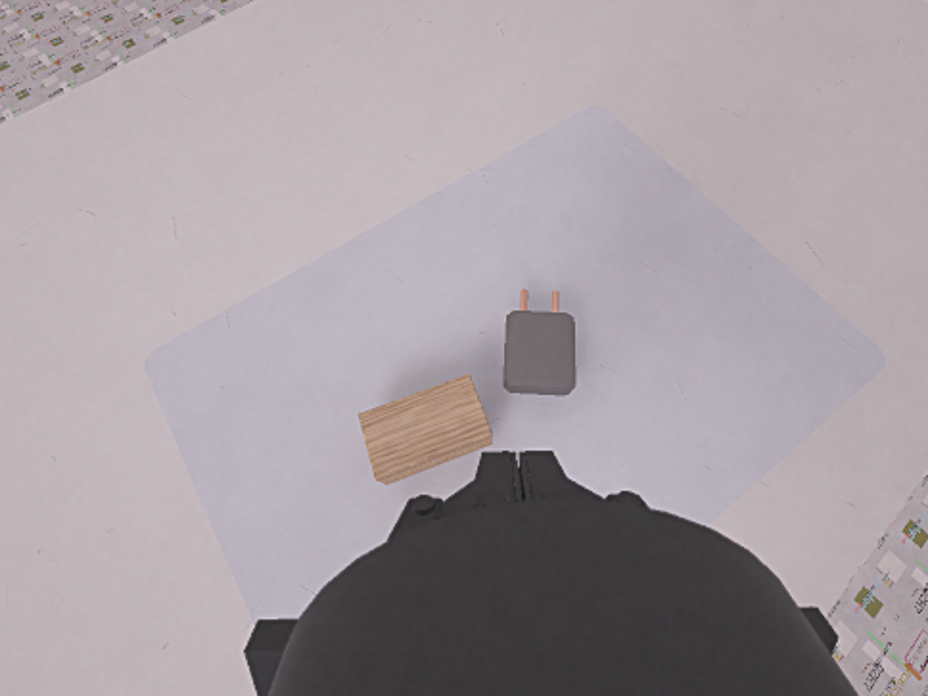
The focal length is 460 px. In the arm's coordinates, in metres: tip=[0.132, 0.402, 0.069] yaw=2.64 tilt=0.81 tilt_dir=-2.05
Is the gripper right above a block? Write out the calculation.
Block: at (424, 430)
Spot straight below the gripper: (503, 503)
Error right in the picture ≈ -0.039 m
Error up in the picture ≈ 0.033 m
Picture right, in the arm's axes = (cos(yaw), sin(yaw)) = (cos(2.64), sin(2.64)) = (-0.877, 0.481)
Picture up, in the arm's axes = (-sin(yaw), cos(yaw)) = (-0.481, -0.877)
Move = error right × picture right + error up × picture up = -0.039 × (-0.877, 0.481) + 0.033 × (-0.481, -0.877) = (0.018, -0.048) m
New position = tip + move = (0.132, 0.402) + (0.018, -0.048) = (0.150, 0.354) m
Length of the move = √(0.018² + (-0.048)²) = 0.051 m
Lined up (within 0.02 m)? 0.051 ≥ 0.02, so no
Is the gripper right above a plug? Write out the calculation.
Plug: at (539, 349)
Spot straight below the gripper: (503, 503)
Error right in the picture ≈ 0.022 m
Error up in the picture ≈ 0.077 m
Picture right, in the arm's axes = (cos(yaw), sin(yaw)) = (cos(2.64), sin(2.64)) = (-0.877, 0.481)
Picture up, in the arm's axes = (-sin(yaw), cos(yaw)) = (-0.481, -0.877)
Move = error right × picture right + error up × picture up = 0.022 × (-0.877, 0.481) + 0.077 × (-0.481, -0.877) = (-0.056, -0.057) m
New position = tip + move = (0.132, 0.402) + (-0.056, -0.057) = (0.076, 0.345) m
Length of the move = √((-0.056)² + (-0.057)²) = 0.080 m
Lined up (within 0.02 m)? 0.080 ≥ 0.02, so no
